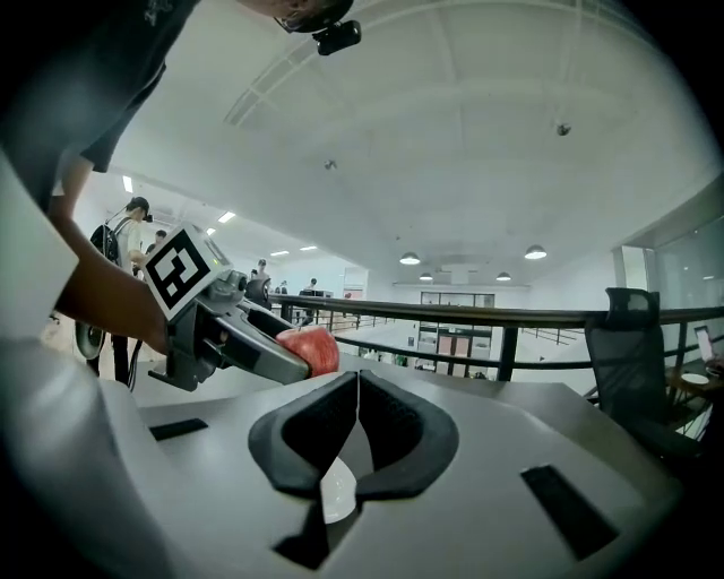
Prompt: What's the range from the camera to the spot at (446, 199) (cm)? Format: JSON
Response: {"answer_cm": 329.8}

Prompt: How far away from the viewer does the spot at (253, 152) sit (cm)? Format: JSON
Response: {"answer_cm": 203.6}

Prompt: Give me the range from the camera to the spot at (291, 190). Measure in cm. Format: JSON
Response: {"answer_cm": 287.2}

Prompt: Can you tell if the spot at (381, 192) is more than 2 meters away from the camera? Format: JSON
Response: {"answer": true}

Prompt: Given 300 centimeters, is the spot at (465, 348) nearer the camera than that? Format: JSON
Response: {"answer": false}

